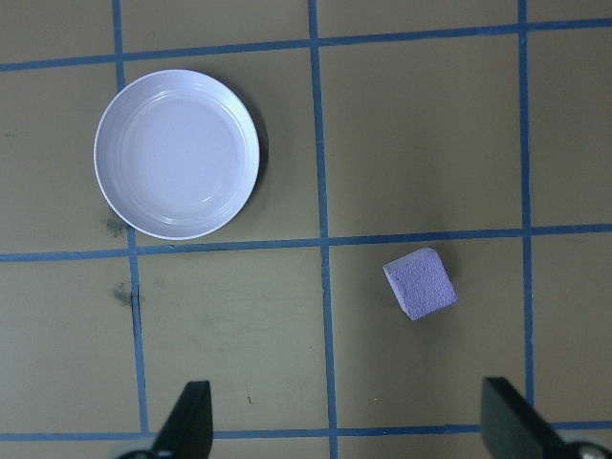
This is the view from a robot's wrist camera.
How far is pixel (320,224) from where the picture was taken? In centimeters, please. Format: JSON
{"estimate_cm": 53.9}
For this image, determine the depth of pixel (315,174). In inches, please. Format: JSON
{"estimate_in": 21.1}
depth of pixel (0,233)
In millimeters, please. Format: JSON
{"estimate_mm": 562}
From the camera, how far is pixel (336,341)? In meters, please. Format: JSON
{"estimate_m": 0.544}
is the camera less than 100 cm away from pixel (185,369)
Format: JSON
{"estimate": true}
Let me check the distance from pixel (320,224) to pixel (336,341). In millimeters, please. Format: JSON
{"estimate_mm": 146}
